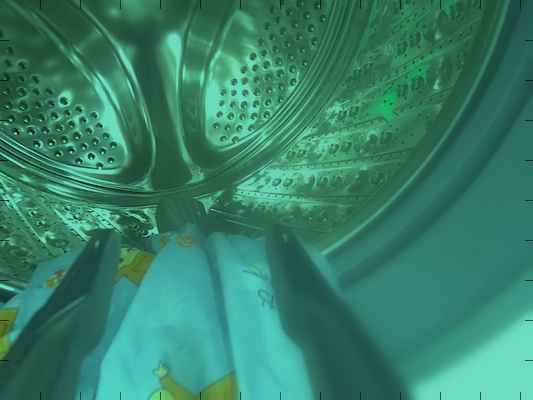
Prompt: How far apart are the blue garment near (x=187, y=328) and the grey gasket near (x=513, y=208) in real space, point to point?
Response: 14.2 cm

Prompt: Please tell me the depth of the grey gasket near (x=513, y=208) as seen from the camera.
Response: 17.0 cm

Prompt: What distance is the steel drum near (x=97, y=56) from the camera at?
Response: 34.3 cm

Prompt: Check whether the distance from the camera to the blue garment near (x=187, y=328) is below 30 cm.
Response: Yes

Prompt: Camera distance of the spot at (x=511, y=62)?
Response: 18.1 cm

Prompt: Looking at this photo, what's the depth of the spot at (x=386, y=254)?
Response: 20.9 cm

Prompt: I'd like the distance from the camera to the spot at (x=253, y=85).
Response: 42.5 cm

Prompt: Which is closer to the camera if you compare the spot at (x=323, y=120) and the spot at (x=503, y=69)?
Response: The spot at (x=503, y=69)

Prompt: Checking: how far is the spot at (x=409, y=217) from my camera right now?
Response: 21.3 cm

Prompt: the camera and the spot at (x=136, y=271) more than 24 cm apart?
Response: No

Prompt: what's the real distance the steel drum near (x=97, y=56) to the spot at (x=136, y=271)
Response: 27.0 cm

